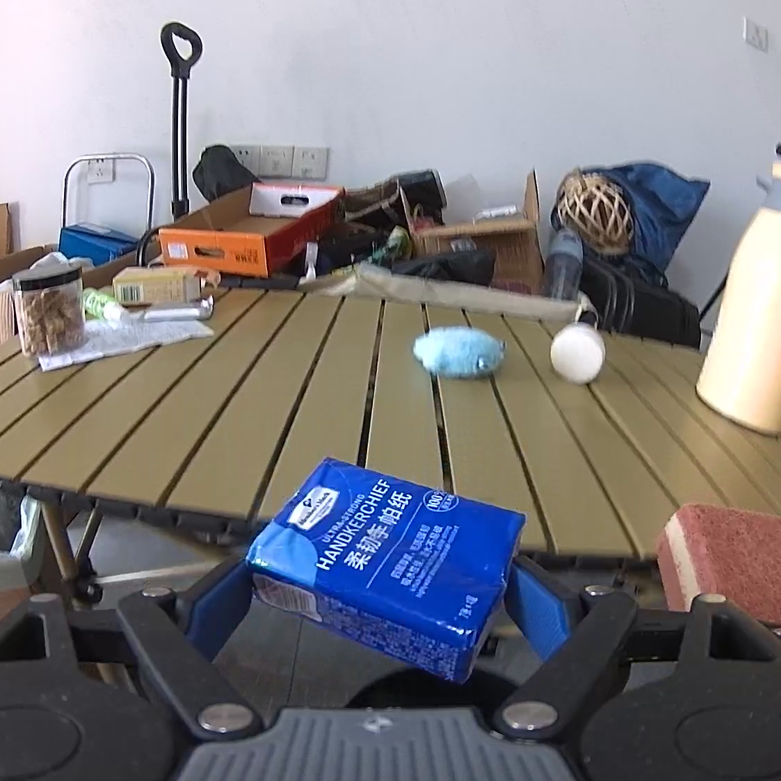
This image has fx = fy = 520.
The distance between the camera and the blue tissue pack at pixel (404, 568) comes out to 131 millimetres.
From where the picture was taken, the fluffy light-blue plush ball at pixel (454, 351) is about 502 millimetres away.
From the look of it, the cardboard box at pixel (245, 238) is 766 millimetres from the camera.
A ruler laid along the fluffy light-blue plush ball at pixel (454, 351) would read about 93 millimetres.
